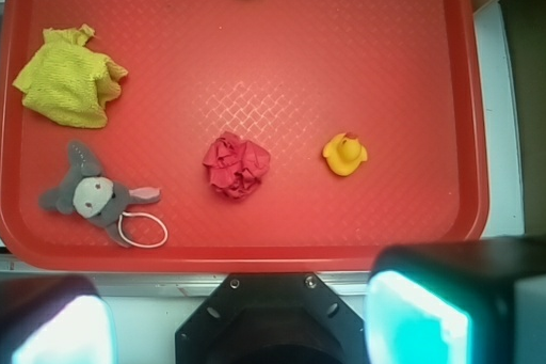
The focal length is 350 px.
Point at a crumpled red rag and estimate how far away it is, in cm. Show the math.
Pixel: (236, 165)
Endpoints: (208, 151), (261, 182)
Apparent span = sqrt((261 - 208)^2 + (182 - 151)^2) = 61 px
True span ≈ 4.7 cm
Depth = focal length * true span / apparent span = 350 * 4.7 / 61 = 27.0 cm
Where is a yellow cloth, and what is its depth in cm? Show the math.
Pixel: (69, 84)
Endpoints: (34, 54), (117, 98)
Apparent span = sqrt((117 - 34)^2 + (98 - 54)^2) = 94 px
True span ≈ 6.9 cm
Depth = focal length * true span / apparent span = 350 * 6.9 / 94 = 25.7 cm
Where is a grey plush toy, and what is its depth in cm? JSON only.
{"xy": [91, 194], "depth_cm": 25.5}
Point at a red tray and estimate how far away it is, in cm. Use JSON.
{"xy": [346, 41], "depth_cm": 30.5}
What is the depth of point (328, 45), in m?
0.304
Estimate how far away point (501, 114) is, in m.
0.307
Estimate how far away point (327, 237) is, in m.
0.291
